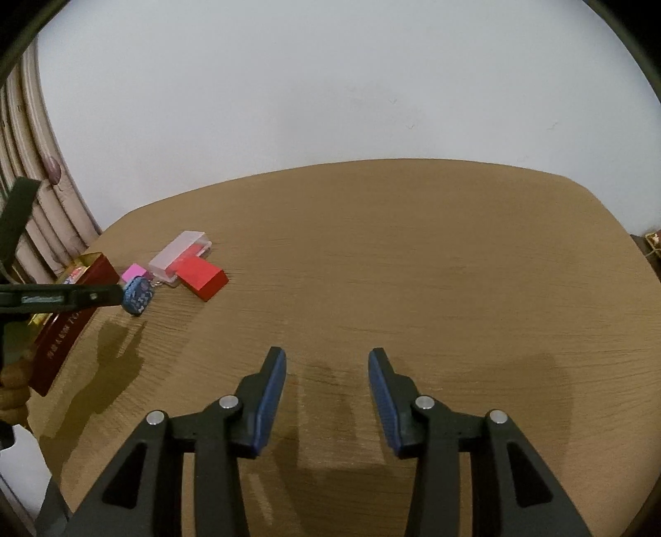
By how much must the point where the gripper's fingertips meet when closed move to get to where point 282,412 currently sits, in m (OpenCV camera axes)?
(-0.025, 0.038, 0.002)

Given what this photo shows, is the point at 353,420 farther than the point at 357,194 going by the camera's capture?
No

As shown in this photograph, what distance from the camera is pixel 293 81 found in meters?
0.336

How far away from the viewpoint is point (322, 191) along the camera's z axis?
0.333m

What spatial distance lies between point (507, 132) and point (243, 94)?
1.581 ft

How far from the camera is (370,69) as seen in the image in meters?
0.296

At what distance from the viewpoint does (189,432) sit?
0.064 metres

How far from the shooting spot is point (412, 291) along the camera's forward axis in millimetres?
182

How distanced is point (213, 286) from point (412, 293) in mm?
168

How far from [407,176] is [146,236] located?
0.464 metres

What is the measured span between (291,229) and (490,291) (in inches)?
8.16

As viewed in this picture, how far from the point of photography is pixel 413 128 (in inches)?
13.90

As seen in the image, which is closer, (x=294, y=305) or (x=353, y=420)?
(x=353, y=420)

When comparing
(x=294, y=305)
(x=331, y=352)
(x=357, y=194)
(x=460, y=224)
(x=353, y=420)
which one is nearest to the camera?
(x=353, y=420)

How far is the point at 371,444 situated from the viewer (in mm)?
110

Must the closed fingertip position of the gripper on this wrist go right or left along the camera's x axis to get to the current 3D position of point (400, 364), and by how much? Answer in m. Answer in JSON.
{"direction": "right", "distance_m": 0.044}

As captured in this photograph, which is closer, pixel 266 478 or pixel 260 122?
pixel 266 478

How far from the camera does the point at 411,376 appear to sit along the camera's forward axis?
135mm

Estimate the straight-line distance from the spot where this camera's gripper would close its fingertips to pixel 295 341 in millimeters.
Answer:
43

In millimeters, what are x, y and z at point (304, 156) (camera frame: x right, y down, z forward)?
(-37, -239, 440)

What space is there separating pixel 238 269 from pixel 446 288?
18.8cm

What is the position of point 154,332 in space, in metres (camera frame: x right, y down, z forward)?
(-0.156, 0.046, 0.194)

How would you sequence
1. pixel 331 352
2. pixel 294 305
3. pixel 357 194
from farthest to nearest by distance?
pixel 357 194, pixel 294 305, pixel 331 352

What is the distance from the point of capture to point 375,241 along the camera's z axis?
233 millimetres

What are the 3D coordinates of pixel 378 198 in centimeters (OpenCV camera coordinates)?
(6.6, -10.1, 29.1)

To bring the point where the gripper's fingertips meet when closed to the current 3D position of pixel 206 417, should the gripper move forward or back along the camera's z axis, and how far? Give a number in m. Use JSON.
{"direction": "back", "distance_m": 0.062}

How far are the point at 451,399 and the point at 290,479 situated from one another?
97 millimetres
